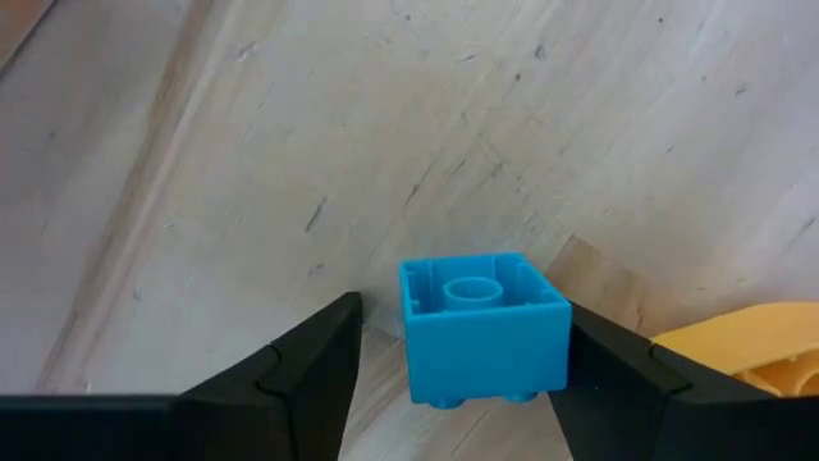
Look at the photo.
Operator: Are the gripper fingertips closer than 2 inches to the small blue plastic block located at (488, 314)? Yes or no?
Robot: yes
